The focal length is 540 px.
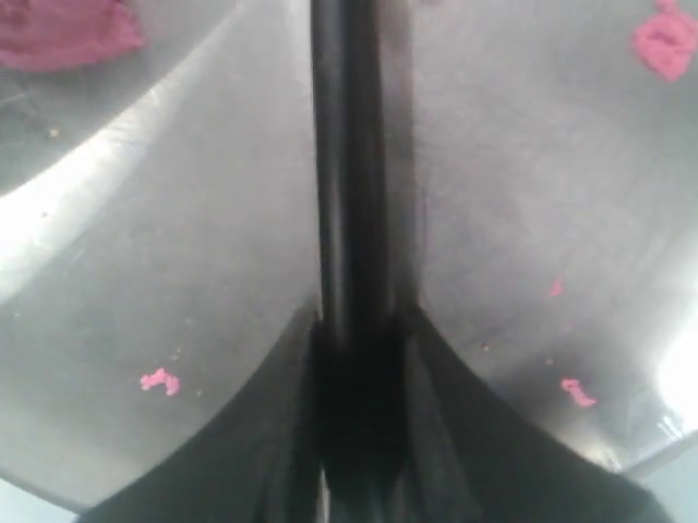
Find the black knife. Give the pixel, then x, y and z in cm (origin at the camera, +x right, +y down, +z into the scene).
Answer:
(351, 163), at (0.1, -1.5, 10.7)

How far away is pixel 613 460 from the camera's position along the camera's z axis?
0.396 feet

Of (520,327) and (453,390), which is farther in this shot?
(520,327)

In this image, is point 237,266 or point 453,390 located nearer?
point 453,390

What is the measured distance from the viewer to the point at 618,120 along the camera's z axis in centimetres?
10.9

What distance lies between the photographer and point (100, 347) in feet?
0.404

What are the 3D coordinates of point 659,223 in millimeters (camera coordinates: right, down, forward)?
(64, -3, 112)

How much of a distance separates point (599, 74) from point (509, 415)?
7.2 centimetres

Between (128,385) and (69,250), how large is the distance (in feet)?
0.109

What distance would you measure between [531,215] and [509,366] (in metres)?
0.034

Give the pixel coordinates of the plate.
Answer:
(159, 379)

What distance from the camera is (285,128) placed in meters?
0.113

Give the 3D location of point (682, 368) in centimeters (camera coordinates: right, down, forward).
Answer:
(7.2, 2.8, 11.6)

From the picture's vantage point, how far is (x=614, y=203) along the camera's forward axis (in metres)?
0.112

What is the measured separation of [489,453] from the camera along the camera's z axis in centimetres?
6.7

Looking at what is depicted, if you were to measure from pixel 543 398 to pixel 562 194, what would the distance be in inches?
1.77

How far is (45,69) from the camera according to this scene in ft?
0.376

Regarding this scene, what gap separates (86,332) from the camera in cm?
12.3
